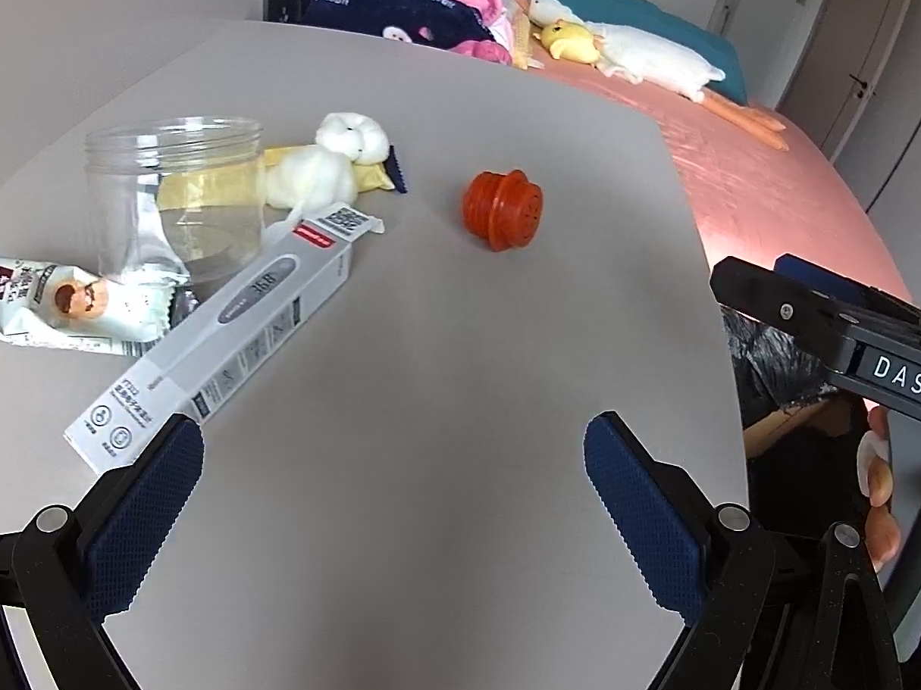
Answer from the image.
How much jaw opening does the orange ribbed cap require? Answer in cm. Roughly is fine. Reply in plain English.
To fit around the orange ribbed cap, the fingers should spread 4 cm.
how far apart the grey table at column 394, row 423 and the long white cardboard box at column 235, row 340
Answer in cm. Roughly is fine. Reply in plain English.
A string stretched from the grey table to the long white cardboard box would measure 7 cm.
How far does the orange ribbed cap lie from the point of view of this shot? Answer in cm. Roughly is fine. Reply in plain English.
From the lens, the orange ribbed cap is about 23 cm away.
